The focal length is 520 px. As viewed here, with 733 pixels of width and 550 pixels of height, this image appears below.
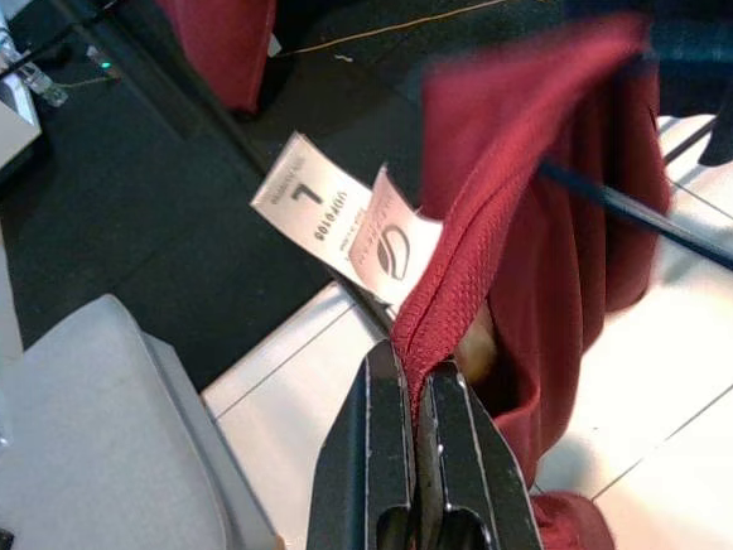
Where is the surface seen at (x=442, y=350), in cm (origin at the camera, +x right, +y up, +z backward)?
(1.3, -1.2, -8.5)

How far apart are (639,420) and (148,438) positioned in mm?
755

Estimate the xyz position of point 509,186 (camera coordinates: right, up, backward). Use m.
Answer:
(0.028, 0.018, -0.099)

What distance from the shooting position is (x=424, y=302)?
9.0cm

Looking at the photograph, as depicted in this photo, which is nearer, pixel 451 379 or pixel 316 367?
pixel 451 379

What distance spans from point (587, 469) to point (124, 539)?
2.228 feet

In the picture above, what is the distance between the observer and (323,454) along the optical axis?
76 mm

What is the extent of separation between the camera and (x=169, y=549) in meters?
0.613

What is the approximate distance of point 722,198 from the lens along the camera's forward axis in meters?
0.896

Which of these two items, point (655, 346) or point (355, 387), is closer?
point (355, 387)

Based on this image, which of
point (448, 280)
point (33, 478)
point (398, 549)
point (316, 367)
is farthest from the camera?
point (316, 367)

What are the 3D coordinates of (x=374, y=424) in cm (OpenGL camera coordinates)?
(0.1, -2.2, -7.5)

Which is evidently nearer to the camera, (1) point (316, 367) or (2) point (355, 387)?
(2) point (355, 387)

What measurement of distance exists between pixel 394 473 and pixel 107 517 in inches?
28.89

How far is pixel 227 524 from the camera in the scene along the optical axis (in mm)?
683

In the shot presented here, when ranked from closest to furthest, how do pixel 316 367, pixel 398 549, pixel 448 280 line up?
pixel 398 549, pixel 448 280, pixel 316 367

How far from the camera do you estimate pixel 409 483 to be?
6.8cm

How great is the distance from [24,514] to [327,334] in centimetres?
57.7

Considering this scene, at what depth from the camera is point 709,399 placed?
2.585 feet

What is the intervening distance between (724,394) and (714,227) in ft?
0.961

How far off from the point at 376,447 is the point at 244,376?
1075 mm

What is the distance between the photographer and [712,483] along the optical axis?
2.419 ft

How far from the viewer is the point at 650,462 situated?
77.8 centimetres
